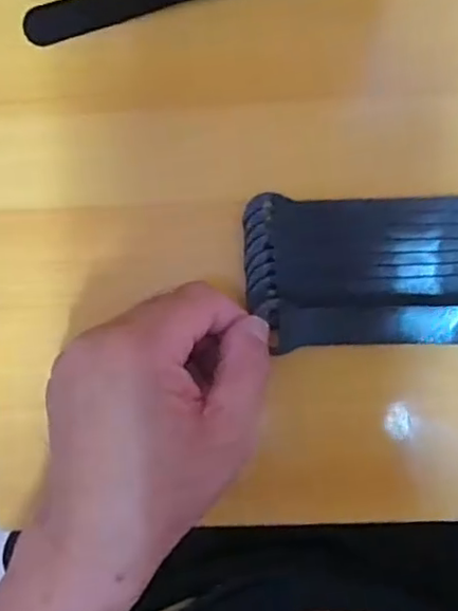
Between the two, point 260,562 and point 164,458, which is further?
point 260,562

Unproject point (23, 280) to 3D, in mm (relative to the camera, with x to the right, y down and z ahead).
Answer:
(-103, -13, 333)

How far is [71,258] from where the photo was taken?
337 mm

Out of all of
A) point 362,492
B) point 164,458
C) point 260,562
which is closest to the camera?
point 164,458

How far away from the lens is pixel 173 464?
0.259m

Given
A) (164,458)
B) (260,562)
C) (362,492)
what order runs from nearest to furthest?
(164,458) < (362,492) < (260,562)

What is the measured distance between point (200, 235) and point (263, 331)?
2.95 inches

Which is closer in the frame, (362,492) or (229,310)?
(229,310)

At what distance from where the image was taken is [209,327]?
0.944 ft

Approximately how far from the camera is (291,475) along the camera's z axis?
0.336m

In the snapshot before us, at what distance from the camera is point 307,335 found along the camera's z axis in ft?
1.046

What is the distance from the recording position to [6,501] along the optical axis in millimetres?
350

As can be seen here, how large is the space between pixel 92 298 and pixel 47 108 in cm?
9.8

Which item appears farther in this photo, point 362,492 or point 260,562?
point 260,562

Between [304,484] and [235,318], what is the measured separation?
9.9cm

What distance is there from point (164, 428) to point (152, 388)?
16mm

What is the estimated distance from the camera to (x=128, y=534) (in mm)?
256

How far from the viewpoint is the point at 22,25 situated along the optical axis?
1.049ft

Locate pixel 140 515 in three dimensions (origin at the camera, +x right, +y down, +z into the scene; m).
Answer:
(-0.034, 0.080, 0.255)

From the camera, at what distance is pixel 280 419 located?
0.342 m

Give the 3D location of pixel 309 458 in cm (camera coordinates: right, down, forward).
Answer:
(4.2, 7.9, 33.9)

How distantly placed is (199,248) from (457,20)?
0.576 ft

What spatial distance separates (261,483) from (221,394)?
0.080 metres
